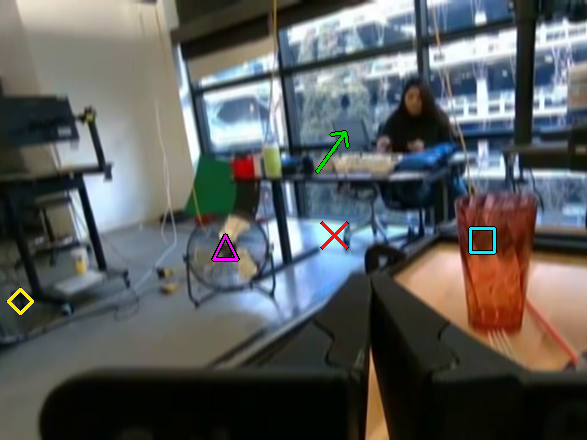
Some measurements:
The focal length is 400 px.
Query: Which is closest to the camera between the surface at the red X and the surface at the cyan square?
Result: The surface at the cyan square
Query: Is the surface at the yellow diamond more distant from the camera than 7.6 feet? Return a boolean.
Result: True
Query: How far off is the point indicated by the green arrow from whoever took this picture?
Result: 11.7 feet
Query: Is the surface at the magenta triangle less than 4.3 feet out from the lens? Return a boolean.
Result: False
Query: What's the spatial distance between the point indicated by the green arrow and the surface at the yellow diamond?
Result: 9.5 feet
